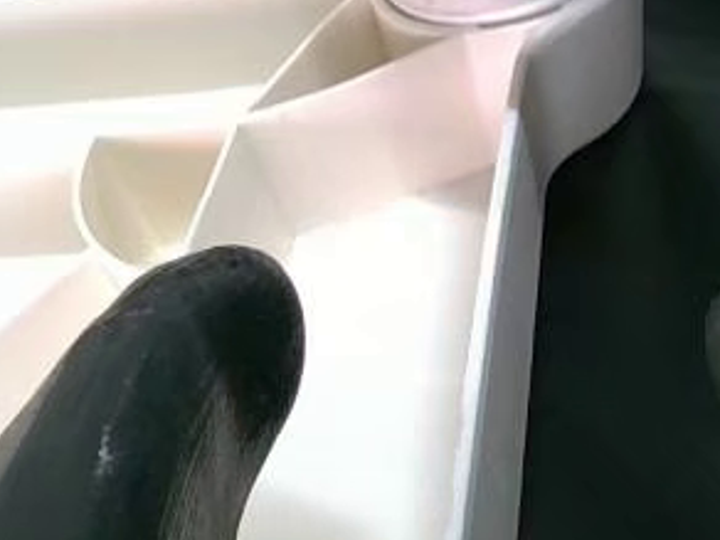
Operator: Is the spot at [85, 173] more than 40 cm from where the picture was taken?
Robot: No.
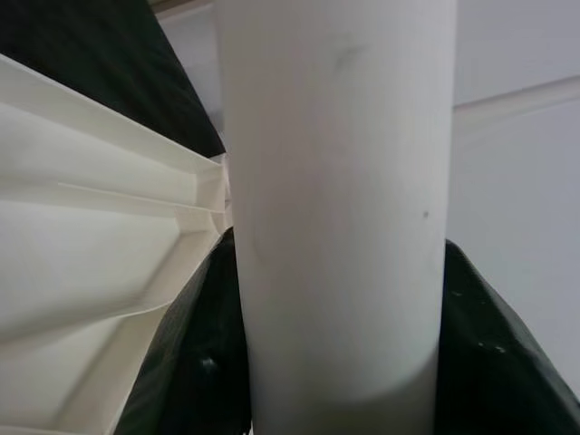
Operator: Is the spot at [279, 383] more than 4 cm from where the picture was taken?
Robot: Yes.
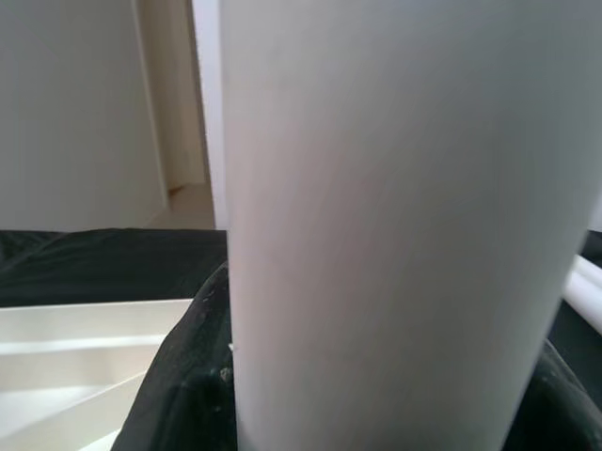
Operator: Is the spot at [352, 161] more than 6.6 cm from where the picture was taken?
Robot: No.
